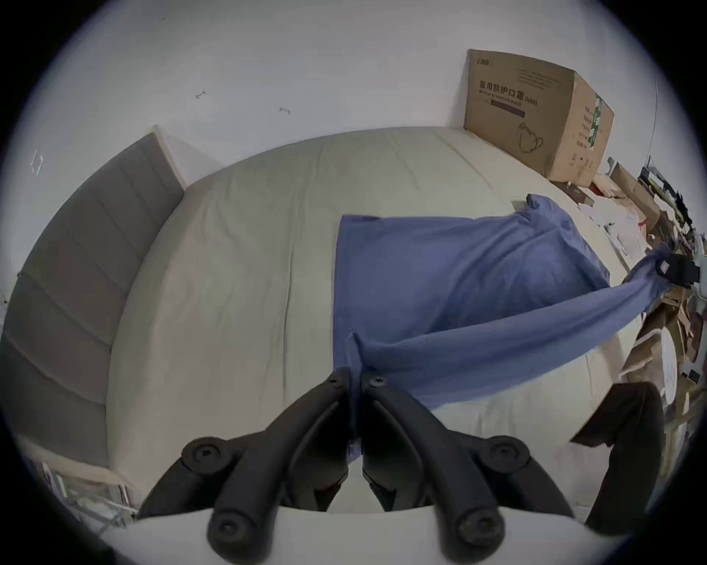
How far is pixel <215, 378> from me, looking through this camera? I need it in cm.
Answer: 24.4
Which would the camera see as farther away: pixel <254, 227> or pixel <293, 413>?
Answer: pixel <254, 227>
Pixel <520, 280> from pixel <446, 192>, distance? I need it in cm.
Answer: 27.1
